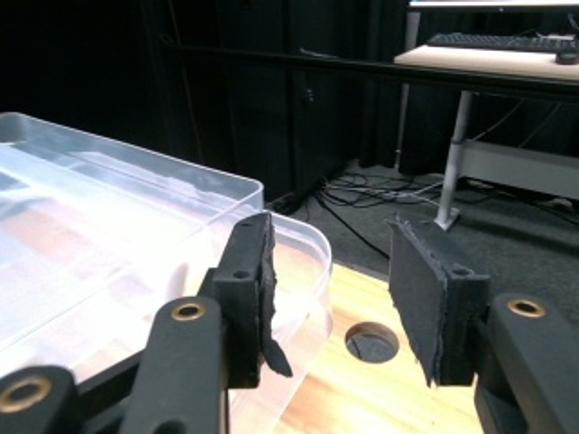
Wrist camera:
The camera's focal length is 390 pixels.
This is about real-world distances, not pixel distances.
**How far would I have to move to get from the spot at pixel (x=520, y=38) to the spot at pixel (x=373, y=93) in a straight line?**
0.89 m

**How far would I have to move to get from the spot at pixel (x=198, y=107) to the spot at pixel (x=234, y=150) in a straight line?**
0.28 m

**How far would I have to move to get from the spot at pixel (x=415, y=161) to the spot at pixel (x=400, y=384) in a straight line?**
1.85 m

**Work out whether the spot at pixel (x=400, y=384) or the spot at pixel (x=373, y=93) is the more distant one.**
The spot at pixel (x=373, y=93)

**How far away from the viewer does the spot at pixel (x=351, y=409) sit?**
0.30 m

